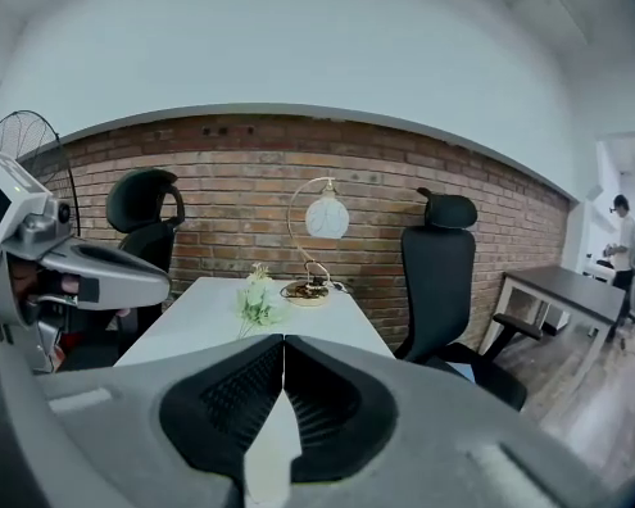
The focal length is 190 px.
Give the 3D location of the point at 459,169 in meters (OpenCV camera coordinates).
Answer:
(0.751, -0.416, 0.871)

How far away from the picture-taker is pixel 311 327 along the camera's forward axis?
509 mm

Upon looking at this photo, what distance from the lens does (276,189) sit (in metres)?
0.751

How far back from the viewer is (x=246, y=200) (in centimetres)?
74.2

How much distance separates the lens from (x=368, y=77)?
0.577m

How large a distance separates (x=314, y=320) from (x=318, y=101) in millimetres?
718

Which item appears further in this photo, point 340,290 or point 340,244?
point 340,244

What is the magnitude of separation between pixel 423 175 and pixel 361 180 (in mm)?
327

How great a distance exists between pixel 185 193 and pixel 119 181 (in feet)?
1.418

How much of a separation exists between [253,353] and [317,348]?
0.032 meters

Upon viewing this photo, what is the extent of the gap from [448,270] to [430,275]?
0.117 metres

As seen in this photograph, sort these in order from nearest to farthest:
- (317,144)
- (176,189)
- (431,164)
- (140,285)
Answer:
(140,285)
(176,189)
(317,144)
(431,164)

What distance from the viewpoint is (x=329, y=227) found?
1.796ft

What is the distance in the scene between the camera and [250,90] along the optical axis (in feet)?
1.710

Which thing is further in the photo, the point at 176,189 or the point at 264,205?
the point at 264,205

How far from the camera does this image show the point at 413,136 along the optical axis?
0.789 metres

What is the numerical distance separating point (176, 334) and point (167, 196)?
62.2 cm

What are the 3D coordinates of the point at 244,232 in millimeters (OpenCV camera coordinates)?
(-304, -88, 771)

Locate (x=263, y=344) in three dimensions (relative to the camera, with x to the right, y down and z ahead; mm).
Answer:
(-27, 48, 96)

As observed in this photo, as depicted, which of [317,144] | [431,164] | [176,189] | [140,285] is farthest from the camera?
[431,164]

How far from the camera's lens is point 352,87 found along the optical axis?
0.579 m

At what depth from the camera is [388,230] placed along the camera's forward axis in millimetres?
874

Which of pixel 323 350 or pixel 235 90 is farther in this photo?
pixel 235 90
